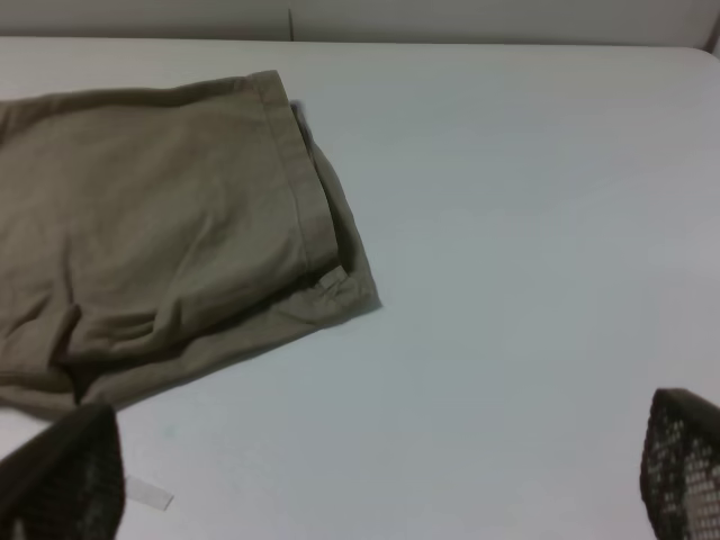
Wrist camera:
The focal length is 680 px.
Operator: Please compare point (467, 53) and point (206, 185) and say which is nearer to the camera.
A) point (467, 53)
B) point (206, 185)
Robot: B) point (206, 185)
Operator: Of point (96, 285) and point (421, 522), which is a longer way from the camera?
A) point (421, 522)
B) point (96, 285)
Robot: B) point (96, 285)
Operator: How far is point (611, 375) from where the picture was taken?
A) 44cm
B) 66cm
C) 99cm
Robot: A) 44cm
Operator: What distance separates point (106, 296) from the camera?
A) 11cm
B) 46cm
C) 22cm
Robot: B) 46cm
